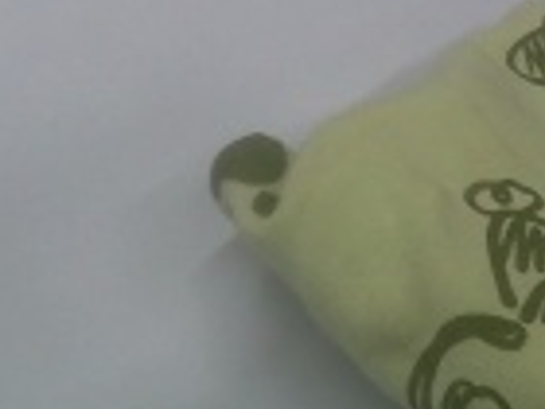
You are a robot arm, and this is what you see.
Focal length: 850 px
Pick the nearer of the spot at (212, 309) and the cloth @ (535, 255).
the cloth @ (535, 255)

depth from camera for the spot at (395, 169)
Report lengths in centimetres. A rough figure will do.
approx. 16 cm

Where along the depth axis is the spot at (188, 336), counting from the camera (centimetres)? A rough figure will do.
approx. 17 cm

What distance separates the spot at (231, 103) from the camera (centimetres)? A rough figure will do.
approx. 21 cm

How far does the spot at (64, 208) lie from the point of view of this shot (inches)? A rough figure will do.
approx. 7 in

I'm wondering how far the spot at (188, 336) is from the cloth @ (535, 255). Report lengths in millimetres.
approx. 67 mm

